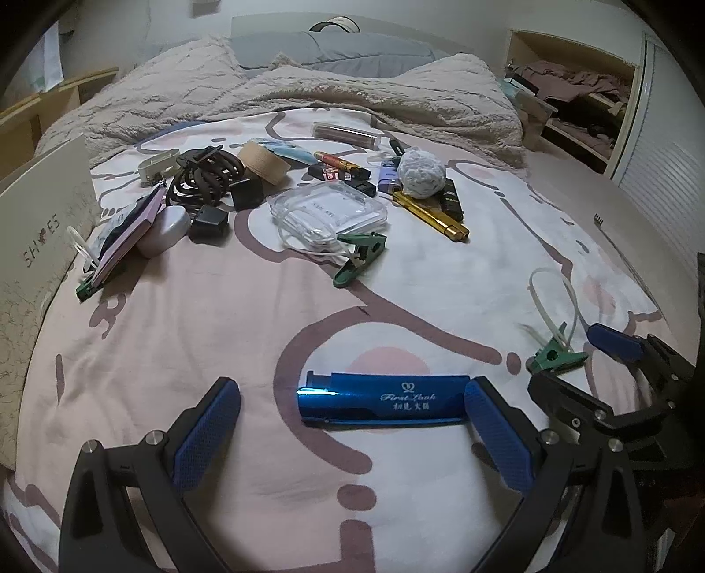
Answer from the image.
Tell me the distance between the camera and the shiny blue bar at (x=381, y=399).

Approximately 10.4 centimeters.

So how far away from us is the rumpled beige blanket at (x=353, y=102) in this picture?

Approximately 38.6 centimeters.

Which is the closer of the two, the surface at (x=488, y=228) or the surface at (x=532, y=282)?

The surface at (x=532, y=282).

How far does the camera sit from the surface at (x=331, y=440)?

Approximately 10.0 centimeters.

Pick the farther one: the surface at (x=566, y=195) or the surface at (x=294, y=530).

The surface at (x=566, y=195).

The shiny blue bar at (x=381, y=399) from the rumpled beige blanket at (x=353, y=102), distance?

Approximately 48.6 centimeters.

What depth does the camera see the surface at (x=239, y=523) at?

Approximately 7.0 centimeters.

What's the distance between the surface at (x=239, y=523) and the surface at (x=566, y=195)?

Approximately 65.5 centimeters.

